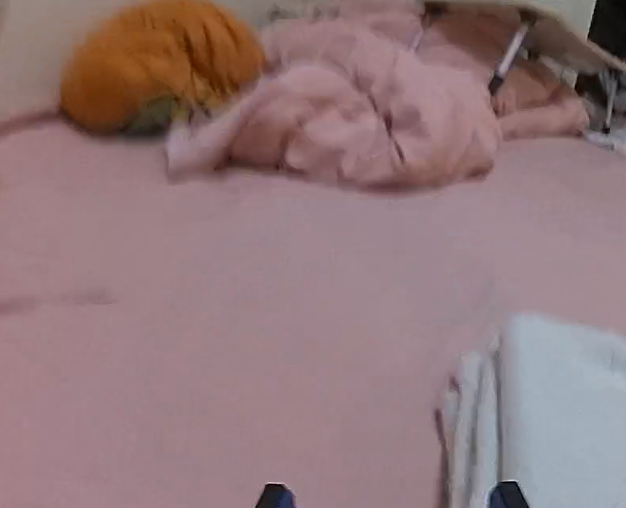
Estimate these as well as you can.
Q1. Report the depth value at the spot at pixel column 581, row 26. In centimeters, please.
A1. 131.4 centimeters

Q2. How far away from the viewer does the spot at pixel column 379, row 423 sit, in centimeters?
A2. 26.3 centimeters

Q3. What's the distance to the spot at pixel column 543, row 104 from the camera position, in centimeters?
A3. 111.1 centimeters

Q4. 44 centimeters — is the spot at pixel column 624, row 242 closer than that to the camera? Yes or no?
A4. No

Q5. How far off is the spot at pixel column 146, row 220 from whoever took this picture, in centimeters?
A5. 48.8 centimeters

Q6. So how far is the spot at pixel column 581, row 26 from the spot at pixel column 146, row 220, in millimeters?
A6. 1481 millimeters

